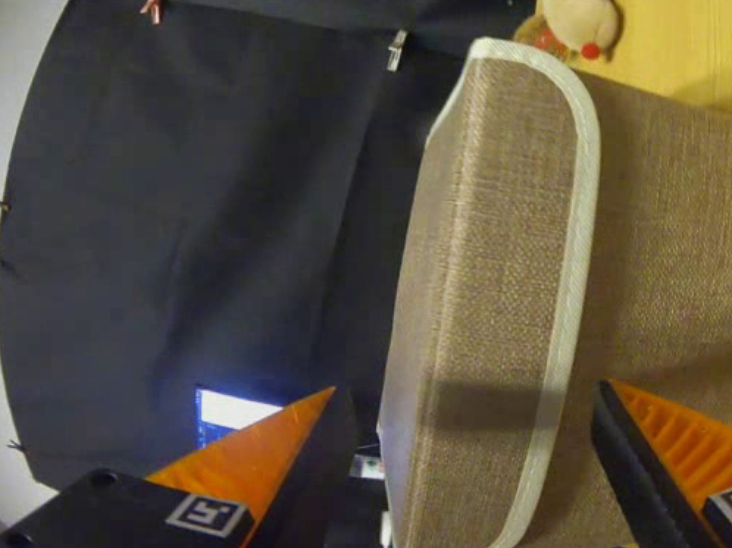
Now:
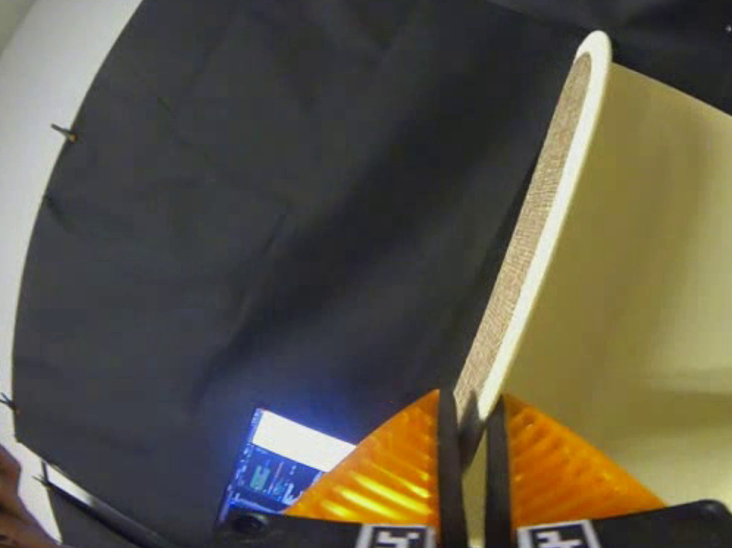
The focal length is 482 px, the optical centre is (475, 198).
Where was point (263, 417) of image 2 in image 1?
[204, 397]
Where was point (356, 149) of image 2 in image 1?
[222, 169]
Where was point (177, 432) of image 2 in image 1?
[149, 430]
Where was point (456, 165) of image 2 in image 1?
[300, 167]
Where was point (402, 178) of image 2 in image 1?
[261, 186]
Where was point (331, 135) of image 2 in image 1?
[202, 162]
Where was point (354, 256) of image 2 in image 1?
[240, 254]
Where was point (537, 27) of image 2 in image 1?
[348, 38]
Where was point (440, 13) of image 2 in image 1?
[266, 44]
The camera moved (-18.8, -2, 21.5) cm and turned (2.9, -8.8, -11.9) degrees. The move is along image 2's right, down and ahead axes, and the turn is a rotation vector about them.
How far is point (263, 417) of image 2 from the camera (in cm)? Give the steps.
Same point in image 1: (204, 397)
Lens distortion: too large to triangulate
Depth ≈ 72.9 cm
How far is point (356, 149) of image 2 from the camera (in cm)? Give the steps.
Same point in image 1: (222, 169)
Lens distortion: too large to triangulate
Depth ≈ 92.9 cm
